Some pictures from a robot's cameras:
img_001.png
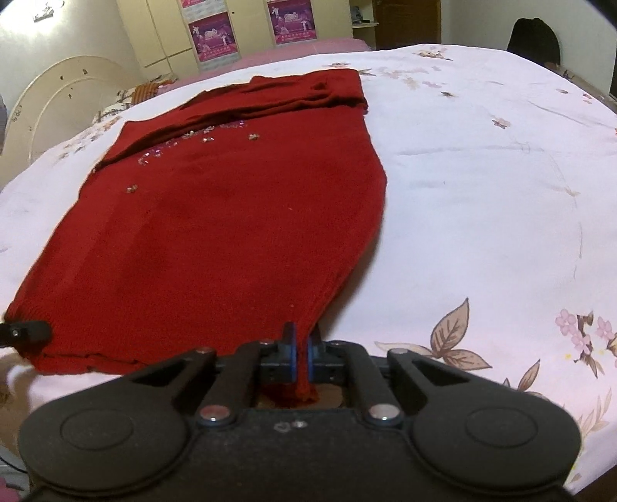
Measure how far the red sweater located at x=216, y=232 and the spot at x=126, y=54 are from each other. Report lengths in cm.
285.0
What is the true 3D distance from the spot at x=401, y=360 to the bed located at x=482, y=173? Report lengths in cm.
24.3
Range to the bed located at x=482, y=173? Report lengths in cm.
23.7
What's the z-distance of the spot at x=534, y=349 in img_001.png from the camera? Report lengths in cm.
13.5
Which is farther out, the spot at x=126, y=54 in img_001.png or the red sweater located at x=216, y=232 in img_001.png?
spot at x=126, y=54 in img_001.png
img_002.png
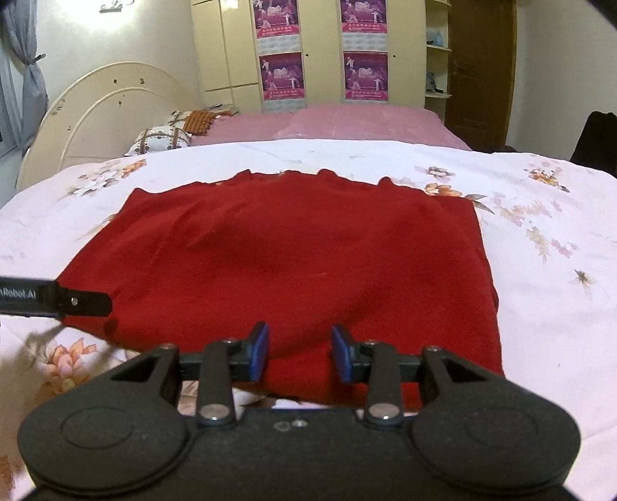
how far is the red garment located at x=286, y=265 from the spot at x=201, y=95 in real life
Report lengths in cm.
276.8
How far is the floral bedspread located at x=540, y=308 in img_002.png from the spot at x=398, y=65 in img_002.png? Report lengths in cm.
254.1
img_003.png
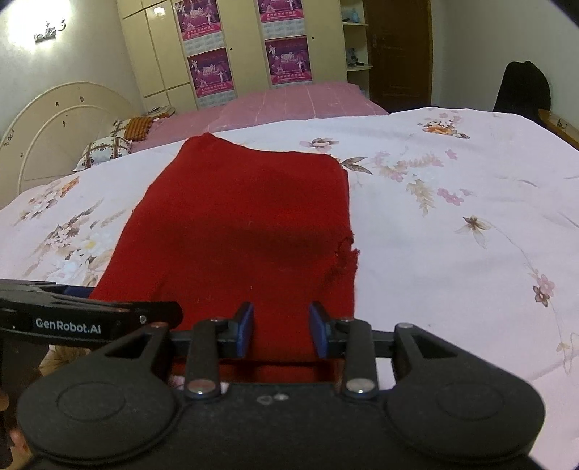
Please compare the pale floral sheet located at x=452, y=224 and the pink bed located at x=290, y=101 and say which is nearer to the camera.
pale floral sheet
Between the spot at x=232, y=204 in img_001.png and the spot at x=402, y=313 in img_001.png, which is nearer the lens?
spot at x=402, y=313 in img_001.png
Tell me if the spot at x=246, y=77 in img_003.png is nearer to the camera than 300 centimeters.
Yes.
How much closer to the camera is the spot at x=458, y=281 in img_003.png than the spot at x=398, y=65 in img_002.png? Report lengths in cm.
175.2
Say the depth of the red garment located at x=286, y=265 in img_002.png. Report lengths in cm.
20.3
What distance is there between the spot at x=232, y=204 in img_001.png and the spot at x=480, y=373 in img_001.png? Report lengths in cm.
23.6
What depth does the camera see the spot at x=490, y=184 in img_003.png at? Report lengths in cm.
27.0
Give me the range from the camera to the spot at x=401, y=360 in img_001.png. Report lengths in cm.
8.6
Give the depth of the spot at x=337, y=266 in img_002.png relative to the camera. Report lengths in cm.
19.7
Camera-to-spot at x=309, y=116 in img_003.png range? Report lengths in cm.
117.1
